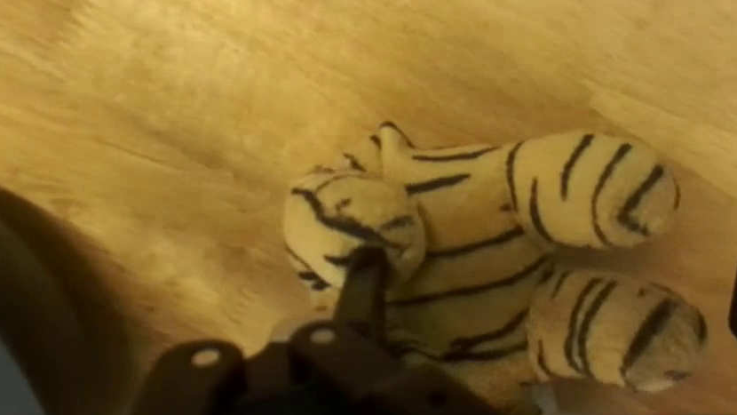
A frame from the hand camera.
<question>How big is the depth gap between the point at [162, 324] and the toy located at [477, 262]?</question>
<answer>57 millimeters</answer>
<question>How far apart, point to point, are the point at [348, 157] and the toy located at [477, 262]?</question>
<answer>51 millimeters</answer>
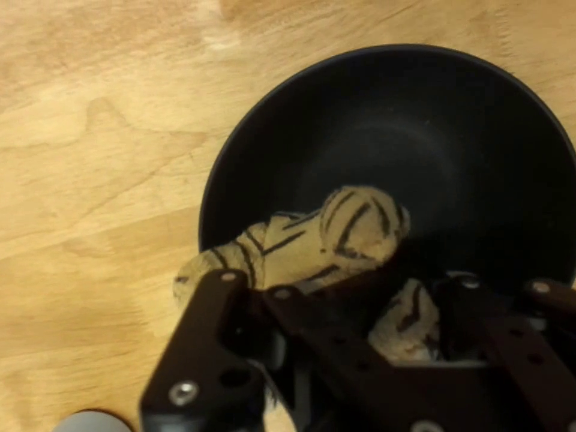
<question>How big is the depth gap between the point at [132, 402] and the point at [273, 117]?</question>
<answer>112 millimeters</answer>
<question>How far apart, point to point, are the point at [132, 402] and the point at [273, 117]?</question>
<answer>228 millimeters</answer>
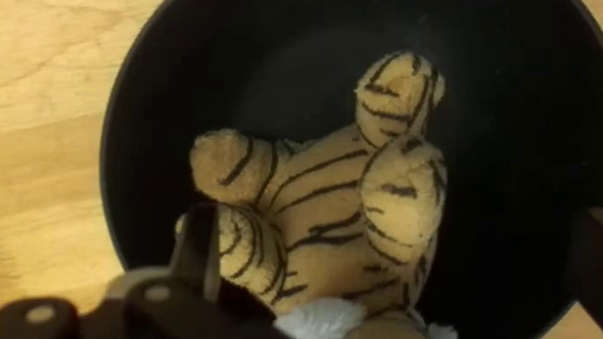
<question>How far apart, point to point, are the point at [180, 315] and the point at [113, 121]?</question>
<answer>121 millimeters</answer>
